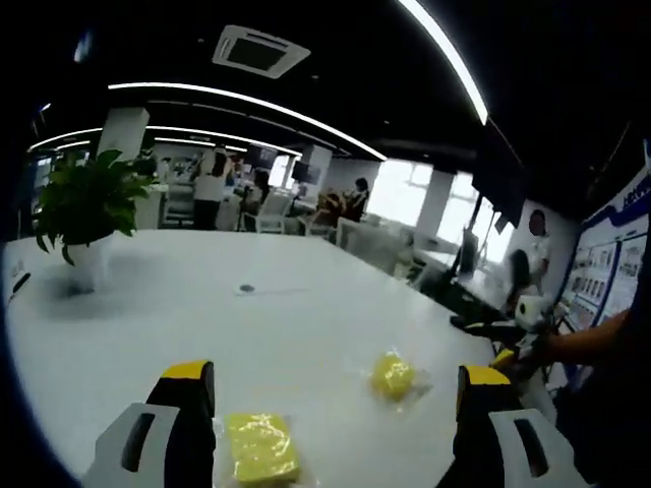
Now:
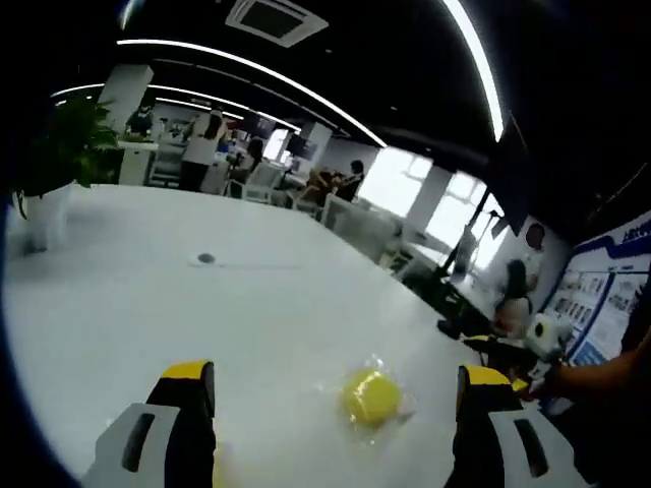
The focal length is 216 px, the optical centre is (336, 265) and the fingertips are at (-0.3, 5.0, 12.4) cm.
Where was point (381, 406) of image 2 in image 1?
[399, 382]
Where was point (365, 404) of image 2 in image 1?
[388, 379]
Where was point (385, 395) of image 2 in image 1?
[400, 374]
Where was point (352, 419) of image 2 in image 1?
[379, 395]
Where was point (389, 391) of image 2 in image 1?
[404, 371]
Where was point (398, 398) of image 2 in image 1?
[412, 375]
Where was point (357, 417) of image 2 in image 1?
[383, 391]
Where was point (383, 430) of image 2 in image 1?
[405, 401]
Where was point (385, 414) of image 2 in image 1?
[403, 388]
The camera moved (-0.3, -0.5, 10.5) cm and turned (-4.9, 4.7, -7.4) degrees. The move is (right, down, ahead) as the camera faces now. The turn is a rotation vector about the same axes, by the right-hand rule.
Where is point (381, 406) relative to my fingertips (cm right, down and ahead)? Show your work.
Same point in image 1: (399, 382)
Lens distortion: too large to triangulate
Estimated depth ~ 23.4 cm
Right of the camera ~ 5.9 cm
Down from the camera ~ 18.4 cm
Offset = (right, down, depth) - fingertips = (5.9, 18.4, 23.4) - (-0.3, 5.0, 12.4) = (6.2, 13.4, 11.0) cm
Would the fingertips close on that exact spot? no
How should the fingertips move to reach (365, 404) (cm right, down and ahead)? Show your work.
Same point in image 1: (388, 379)
Lens distortion: too large to triangulate
Estimated depth ~ 22.8 cm
Right of the camera ~ 3.6 cm
Down from the camera ~ 17.4 cm
Offset = (right, down, depth) - fingertips = (3.6, 17.4, 22.8) - (-0.3, 5.0, 12.4) = (3.9, 12.4, 10.4) cm
Would the fingertips close on that exact spot? no
